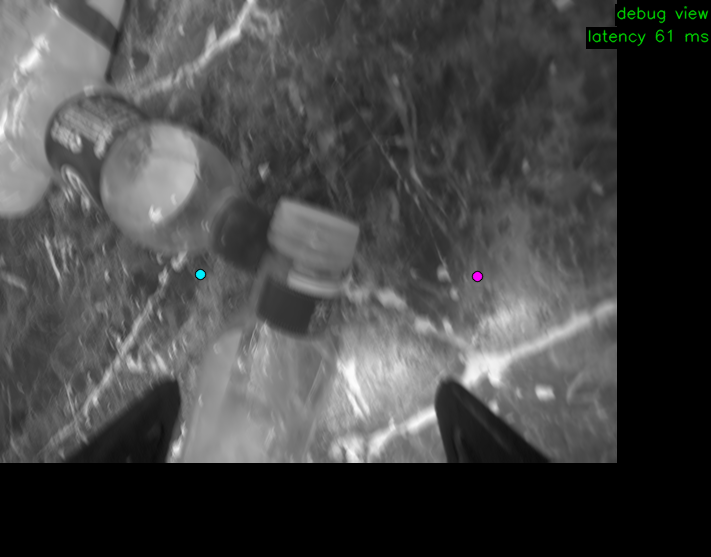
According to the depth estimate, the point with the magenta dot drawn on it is 12.4 cm from the camera.
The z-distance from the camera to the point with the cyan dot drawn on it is 17.8 cm.
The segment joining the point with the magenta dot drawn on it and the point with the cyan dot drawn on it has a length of 16.5 cm.
